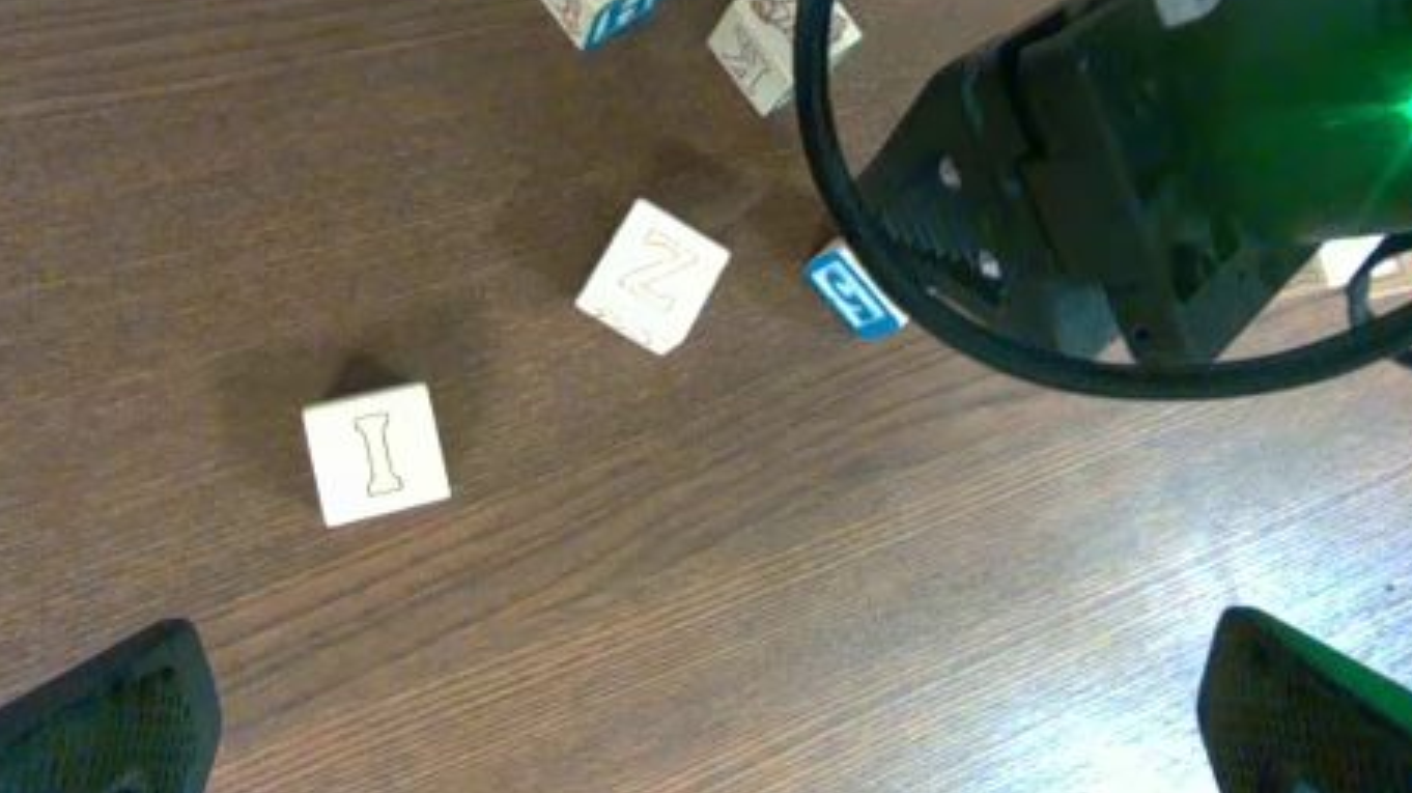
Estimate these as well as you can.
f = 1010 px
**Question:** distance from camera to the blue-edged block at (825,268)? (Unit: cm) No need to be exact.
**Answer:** Approximately 31 centimeters.

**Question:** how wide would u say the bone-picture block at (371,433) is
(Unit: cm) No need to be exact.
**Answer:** Just about 3 centimeters.

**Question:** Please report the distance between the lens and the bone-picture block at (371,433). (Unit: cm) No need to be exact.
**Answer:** Around 25 centimeters.

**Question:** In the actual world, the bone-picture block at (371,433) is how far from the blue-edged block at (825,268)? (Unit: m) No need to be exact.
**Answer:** Somewhere around 0.14 meters.

